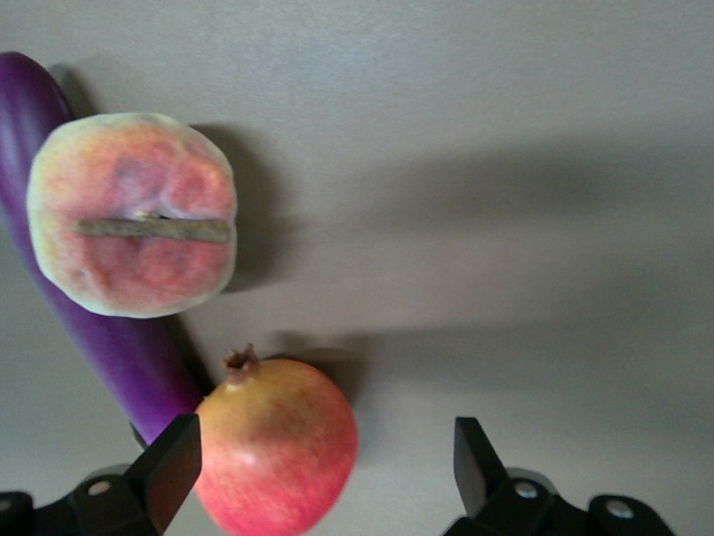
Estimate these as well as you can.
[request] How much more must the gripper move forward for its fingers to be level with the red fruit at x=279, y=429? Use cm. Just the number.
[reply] 0.7
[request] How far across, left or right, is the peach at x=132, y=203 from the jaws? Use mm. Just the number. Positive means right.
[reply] -64
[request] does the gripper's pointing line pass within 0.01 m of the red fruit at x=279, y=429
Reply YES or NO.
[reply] NO
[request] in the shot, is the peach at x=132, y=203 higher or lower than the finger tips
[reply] higher
